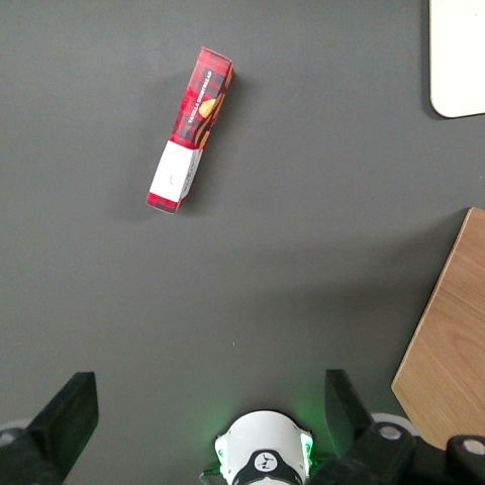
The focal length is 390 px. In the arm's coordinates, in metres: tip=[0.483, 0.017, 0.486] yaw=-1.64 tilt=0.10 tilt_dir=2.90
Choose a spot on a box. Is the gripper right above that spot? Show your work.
Box: at (212, 71)
Spot straight below the gripper: (232, 203)
Gap right in the image ≈ -0.020 m
Gap up in the image ≈ 0.180 m
Image right, in the arm's axes = (cos(yaw), sin(yaw)) = (cos(-1.64), sin(-1.64)) = (-0.069, -0.998)
Image up, in the arm's axes = (-sin(yaw), cos(yaw)) = (0.998, -0.069)
Move = gap right · image right + gap up · image up = -0.020 · (-0.069, -0.998) + 0.180 · (0.998, -0.069) = (0.181, 0.008) m
Target = tip + move = (0.483, 0.017) + (0.181, 0.008) = (0.664, 0.025) m
Length of the move = √(0.181² + 0.008²) = 0.181 m
Lined up (within 0.02 m)? 0.181 ≥ 0.02, so no
